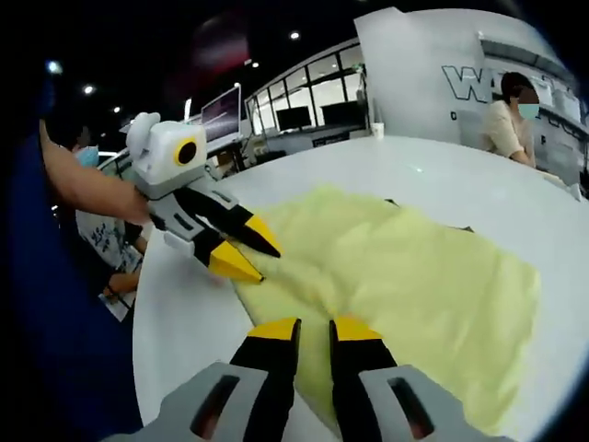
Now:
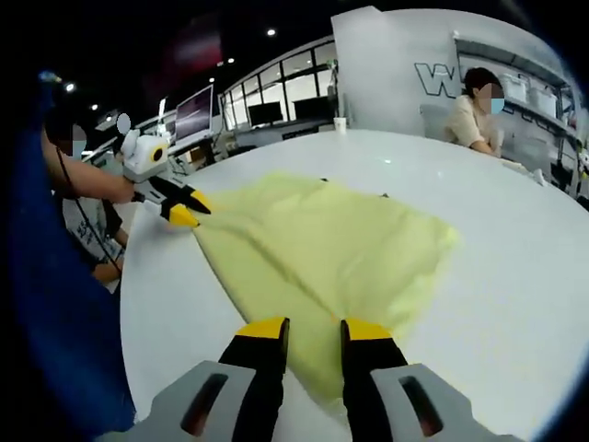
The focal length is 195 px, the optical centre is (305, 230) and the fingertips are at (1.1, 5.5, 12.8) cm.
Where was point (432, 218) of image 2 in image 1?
[519, 261]
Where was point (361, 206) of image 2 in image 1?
[449, 244]
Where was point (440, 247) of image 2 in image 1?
[531, 300]
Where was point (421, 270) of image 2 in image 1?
[522, 335]
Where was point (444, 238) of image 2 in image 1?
[531, 286]
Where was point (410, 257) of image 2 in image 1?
[511, 319]
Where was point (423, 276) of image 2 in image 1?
[525, 344]
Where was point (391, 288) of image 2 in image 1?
[500, 365]
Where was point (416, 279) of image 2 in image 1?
[519, 349]
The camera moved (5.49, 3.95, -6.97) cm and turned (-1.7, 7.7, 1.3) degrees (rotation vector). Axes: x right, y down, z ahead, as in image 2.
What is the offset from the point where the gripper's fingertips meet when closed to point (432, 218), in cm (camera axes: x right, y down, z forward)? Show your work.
In image 1: (519, 261)
Lens distortion: too large to triangulate
Estimated depth ~ 21.1 cm
Right of the camera ~ 16.3 cm
Down from the camera ~ -1.4 cm
Offset = (right, down, depth) - fingertips = (16.3, -1.4, 21.1) - (1.1, 5.5, 12.8) = (15.2, -6.9, 8.3) cm
Between the fingers? no
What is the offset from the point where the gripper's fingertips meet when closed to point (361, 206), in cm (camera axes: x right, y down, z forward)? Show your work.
In image 1: (449, 244)
Lens distortion: too large to triangulate
Estimated depth ~ 25.5 cm
Right of the camera ~ 7.5 cm
Down from the camera ~ -3.2 cm
Offset = (right, down, depth) - fingertips = (7.5, -3.2, 25.5) - (1.1, 5.5, 12.8) = (6.4, -8.7, 12.7) cm
Between the fingers? no
